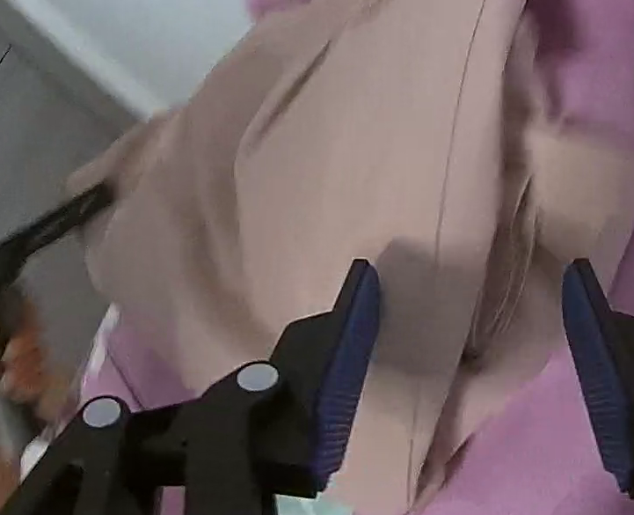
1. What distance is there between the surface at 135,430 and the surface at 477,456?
Around 114 millimetres
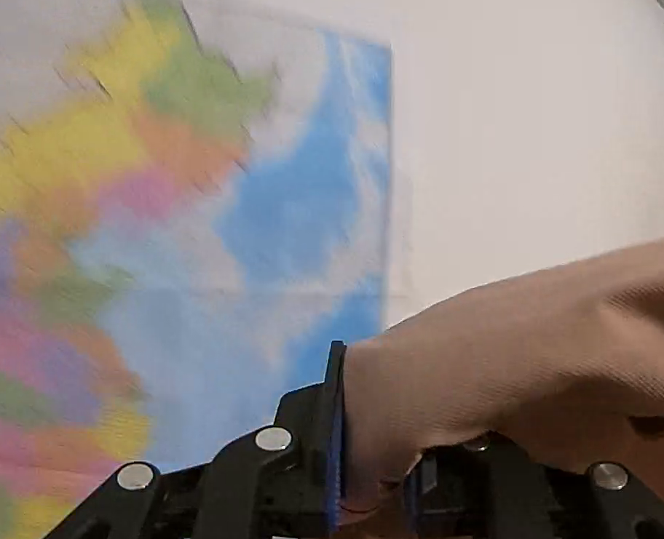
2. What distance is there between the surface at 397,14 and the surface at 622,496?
Around 480 millimetres
